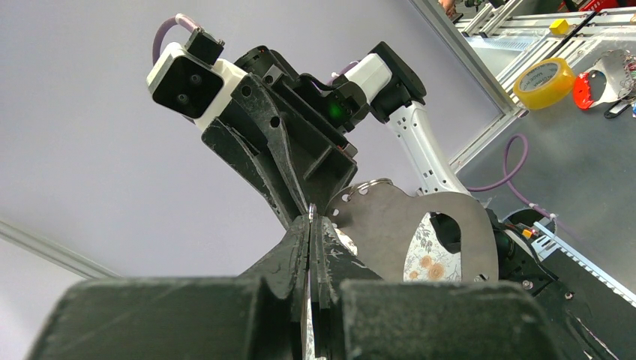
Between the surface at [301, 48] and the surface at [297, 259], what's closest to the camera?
the surface at [297, 259]

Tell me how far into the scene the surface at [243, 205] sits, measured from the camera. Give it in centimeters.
82.8cm

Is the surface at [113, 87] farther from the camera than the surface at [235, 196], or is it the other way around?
the surface at [235, 196]

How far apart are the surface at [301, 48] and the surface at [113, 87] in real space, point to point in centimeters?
40.6cm

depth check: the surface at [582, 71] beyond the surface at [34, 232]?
no

